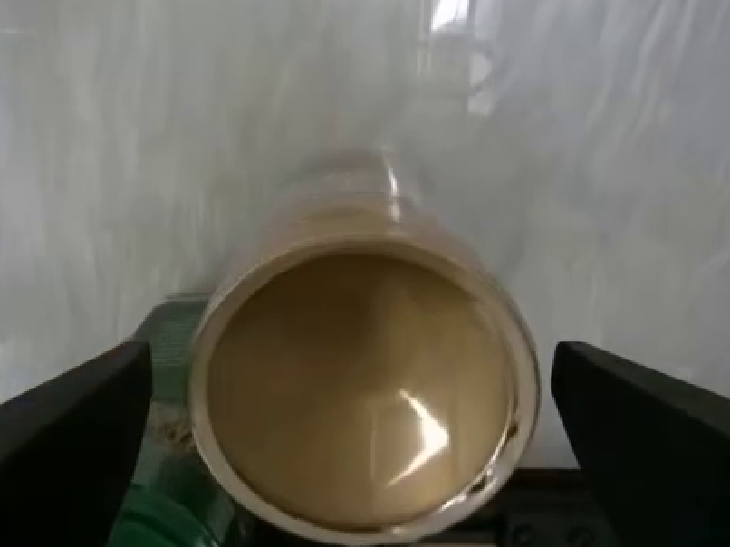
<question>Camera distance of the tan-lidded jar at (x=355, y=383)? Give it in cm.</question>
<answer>I'd say 10.5 centimetres.</answer>
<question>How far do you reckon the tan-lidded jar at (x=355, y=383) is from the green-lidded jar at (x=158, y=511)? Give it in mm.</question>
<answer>About 47 millimetres.</answer>
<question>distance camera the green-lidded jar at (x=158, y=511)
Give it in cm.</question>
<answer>11.1 centimetres.</answer>
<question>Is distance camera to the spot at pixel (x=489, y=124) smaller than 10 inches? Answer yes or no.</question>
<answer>Yes</answer>
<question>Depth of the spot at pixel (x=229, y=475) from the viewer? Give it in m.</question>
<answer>Roughly 0.099 metres from the viewpoint.</answer>
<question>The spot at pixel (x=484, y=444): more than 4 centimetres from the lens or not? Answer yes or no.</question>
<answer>Yes</answer>
